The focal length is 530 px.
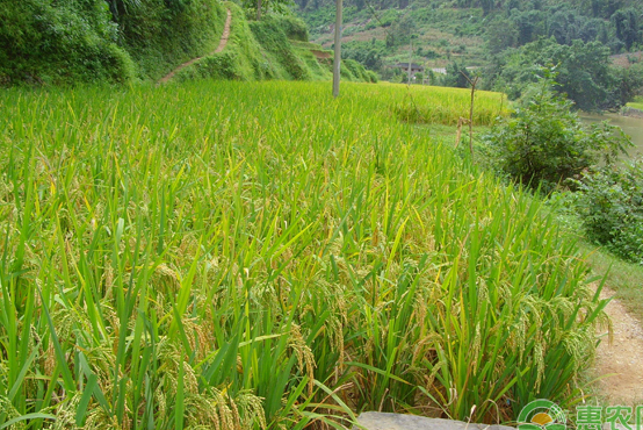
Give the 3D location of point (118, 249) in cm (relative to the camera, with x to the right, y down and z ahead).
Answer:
(-64, 11, 168)

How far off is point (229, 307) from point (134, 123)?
9.33 ft

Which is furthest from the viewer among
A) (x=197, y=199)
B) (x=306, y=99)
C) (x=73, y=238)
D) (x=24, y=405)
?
(x=306, y=99)

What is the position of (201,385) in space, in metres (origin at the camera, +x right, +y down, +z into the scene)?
(-0.26, 0.37, 1.17)

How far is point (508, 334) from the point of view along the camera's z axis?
1.58 meters

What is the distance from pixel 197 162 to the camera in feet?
9.82

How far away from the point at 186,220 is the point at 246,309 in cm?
77

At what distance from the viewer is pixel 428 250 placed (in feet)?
6.54

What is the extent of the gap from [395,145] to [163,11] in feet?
34.6

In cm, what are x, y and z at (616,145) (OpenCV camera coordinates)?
(364, -85, 662)

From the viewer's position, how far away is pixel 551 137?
6564mm

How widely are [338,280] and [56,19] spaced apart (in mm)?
7726

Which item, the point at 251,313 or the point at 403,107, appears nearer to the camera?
the point at 251,313

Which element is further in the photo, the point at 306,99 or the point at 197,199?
the point at 306,99

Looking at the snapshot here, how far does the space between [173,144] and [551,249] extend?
7.81 ft

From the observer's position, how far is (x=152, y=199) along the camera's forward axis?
2.03m

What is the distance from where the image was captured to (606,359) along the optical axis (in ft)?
7.68

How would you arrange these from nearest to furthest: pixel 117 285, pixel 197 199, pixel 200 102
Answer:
pixel 117 285 → pixel 197 199 → pixel 200 102

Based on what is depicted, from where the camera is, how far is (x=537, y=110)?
6.82 metres

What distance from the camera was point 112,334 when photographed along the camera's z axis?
53.5 inches

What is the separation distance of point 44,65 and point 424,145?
6.06 m

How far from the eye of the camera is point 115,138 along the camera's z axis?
11.6 ft

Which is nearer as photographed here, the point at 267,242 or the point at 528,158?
the point at 267,242
